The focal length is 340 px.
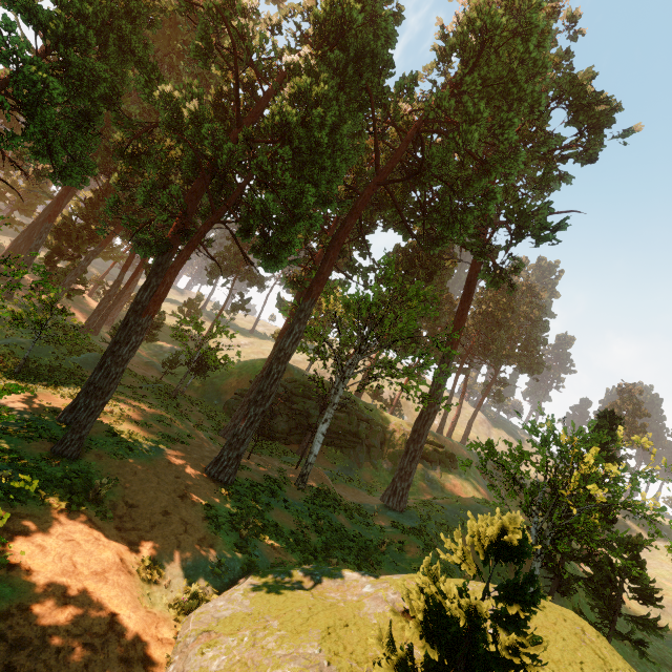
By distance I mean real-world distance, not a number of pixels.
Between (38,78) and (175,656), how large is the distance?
67.2 ft

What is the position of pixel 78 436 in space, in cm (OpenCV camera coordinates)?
(-985, 383, 1284)

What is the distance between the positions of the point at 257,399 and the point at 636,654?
119 feet

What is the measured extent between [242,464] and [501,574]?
72.8ft

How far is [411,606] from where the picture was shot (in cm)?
612

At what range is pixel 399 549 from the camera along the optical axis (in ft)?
65.8

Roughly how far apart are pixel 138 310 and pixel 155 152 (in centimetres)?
923

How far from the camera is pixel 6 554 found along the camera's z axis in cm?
777

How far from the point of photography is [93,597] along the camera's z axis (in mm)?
7879

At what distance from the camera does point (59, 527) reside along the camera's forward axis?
925 centimetres

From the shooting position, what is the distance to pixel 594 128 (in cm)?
2516

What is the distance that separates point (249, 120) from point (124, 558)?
69.3 feet

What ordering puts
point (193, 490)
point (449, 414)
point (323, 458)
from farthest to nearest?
point (449, 414) > point (323, 458) > point (193, 490)

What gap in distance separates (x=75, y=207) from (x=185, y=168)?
156ft

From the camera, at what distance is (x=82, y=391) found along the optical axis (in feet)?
50.8

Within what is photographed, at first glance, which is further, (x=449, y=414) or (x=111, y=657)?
(x=449, y=414)

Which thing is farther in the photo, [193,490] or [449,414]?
[449,414]

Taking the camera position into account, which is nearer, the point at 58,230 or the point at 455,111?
the point at 455,111

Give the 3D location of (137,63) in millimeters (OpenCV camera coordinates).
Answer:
(-10521, -14407, 17766)

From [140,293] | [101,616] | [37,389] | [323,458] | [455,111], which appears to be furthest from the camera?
[323,458]

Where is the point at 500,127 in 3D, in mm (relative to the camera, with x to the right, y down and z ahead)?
(9766, -12387, 19969)

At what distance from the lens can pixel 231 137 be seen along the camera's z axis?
1877 cm

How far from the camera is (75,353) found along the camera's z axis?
27.0m
